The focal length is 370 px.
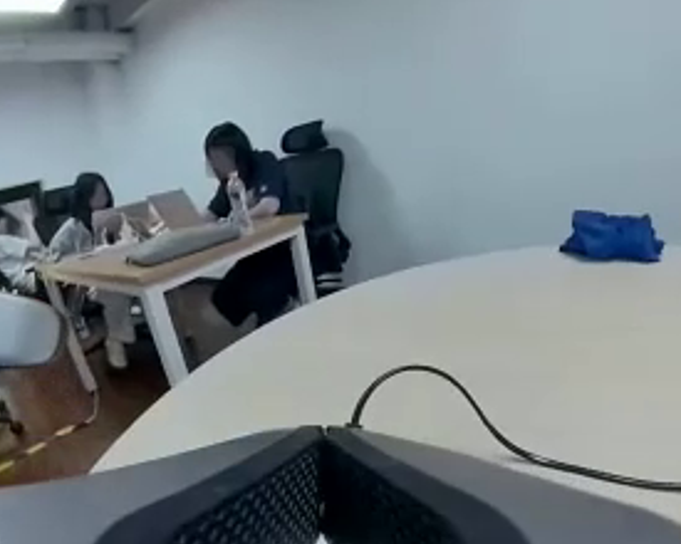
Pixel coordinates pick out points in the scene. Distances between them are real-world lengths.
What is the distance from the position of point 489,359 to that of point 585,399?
4.04 inches

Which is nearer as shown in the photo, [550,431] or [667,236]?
[550,431]

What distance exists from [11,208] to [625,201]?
419.4 cm

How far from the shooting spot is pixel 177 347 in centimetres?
104.0

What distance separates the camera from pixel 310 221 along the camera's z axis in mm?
1863

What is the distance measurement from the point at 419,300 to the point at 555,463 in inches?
12.49

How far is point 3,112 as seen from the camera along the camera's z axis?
7.711ft

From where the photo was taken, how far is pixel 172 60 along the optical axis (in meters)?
2.441

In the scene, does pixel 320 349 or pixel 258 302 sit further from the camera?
pixel 258 302

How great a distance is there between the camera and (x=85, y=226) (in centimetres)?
175.3

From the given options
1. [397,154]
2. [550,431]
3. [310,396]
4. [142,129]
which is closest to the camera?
[550,431]

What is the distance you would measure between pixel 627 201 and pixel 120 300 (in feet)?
8.102

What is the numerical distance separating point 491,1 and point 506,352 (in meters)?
1.687

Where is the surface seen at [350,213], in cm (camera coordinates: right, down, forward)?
(5.6, -32.7, 206.2)

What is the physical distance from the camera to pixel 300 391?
0.357 metres

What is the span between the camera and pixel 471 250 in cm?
178.5

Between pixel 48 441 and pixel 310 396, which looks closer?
pixel 310 396

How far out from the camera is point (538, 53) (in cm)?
134.2

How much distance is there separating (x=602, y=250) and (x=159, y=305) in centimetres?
104.0

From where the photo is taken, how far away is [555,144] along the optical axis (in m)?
1.439

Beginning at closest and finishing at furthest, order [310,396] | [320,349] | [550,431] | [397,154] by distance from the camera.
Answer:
[550,431]
[310,396]
[320,349]
[397,154]

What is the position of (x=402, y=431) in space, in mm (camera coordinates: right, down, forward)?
(49, 127, 283)

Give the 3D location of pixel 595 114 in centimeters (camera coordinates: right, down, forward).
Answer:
(107.9, -65.2, 131.8)
